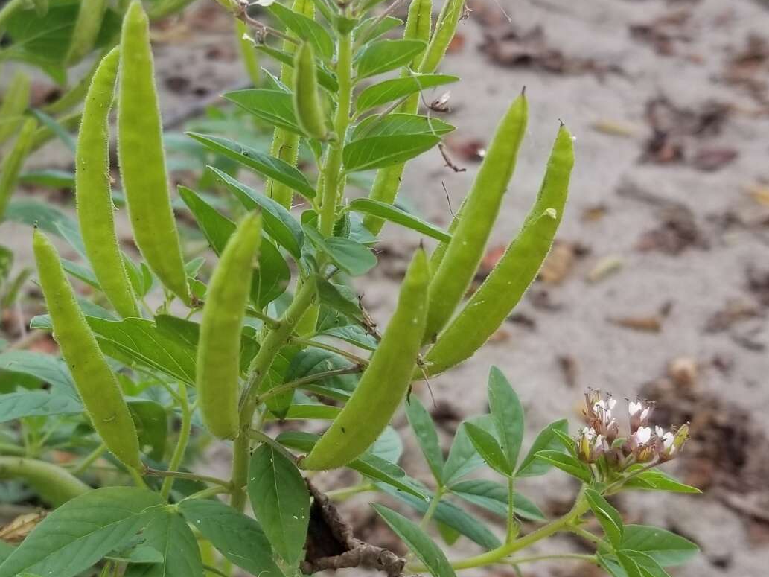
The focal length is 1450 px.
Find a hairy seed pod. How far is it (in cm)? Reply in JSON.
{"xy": [147, 157], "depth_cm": 23.7}
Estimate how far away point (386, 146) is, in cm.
23.8
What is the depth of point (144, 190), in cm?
24.1
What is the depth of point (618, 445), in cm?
26.7
